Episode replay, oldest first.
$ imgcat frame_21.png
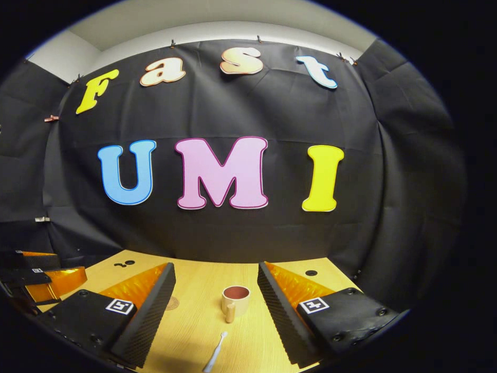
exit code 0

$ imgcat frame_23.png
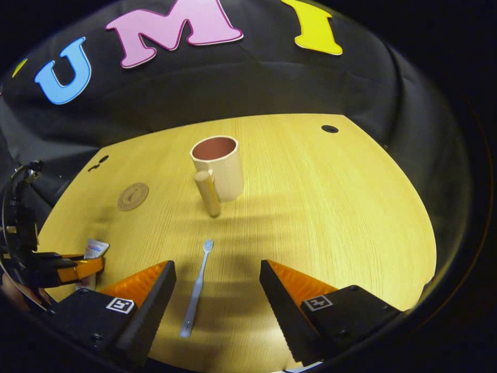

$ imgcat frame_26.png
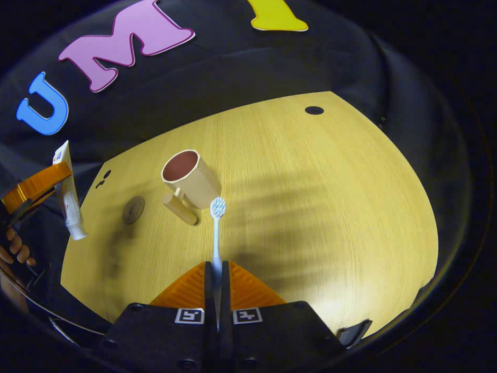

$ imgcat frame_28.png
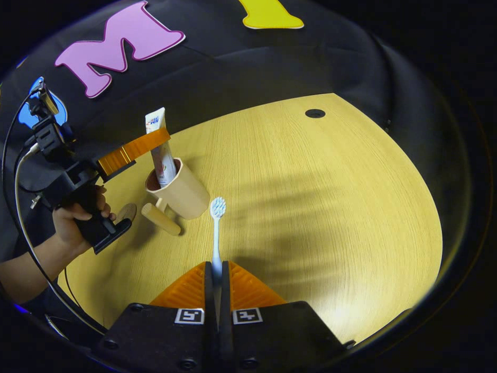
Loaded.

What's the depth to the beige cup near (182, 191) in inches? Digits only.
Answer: 9.5
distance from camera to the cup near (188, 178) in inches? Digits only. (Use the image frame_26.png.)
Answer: 9.6
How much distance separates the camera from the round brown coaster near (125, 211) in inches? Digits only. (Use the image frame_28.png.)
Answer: 14.4
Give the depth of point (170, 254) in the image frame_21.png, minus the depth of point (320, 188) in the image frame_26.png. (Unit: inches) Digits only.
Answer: 17.1
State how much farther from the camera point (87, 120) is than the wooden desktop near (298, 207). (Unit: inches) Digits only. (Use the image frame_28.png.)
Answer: 4.0
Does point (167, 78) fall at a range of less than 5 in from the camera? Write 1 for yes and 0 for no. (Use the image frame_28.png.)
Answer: 0
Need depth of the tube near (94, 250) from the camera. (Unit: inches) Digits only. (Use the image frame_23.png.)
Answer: 8.0
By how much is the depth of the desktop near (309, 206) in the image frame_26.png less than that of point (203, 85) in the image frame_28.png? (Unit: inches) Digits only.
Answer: 5.1
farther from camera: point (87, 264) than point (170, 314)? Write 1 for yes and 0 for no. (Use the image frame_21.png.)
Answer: 1
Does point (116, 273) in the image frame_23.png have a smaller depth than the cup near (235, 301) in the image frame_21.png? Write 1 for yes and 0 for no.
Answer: 1
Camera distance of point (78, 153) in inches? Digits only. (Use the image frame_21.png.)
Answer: 19.9
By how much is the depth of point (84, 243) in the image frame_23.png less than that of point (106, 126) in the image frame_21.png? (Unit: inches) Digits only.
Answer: 11.9
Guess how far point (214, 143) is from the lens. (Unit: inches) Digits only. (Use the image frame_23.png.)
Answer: 11.1
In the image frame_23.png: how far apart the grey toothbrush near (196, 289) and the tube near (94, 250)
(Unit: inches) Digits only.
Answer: 9.1
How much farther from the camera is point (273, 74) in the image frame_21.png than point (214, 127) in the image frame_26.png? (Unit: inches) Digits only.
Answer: 4.5
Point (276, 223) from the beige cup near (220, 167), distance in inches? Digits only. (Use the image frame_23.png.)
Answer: 5.0
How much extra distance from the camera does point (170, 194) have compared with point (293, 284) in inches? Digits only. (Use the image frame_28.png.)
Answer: 2.2
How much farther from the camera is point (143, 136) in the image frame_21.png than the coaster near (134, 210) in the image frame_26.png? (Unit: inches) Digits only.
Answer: 8.0
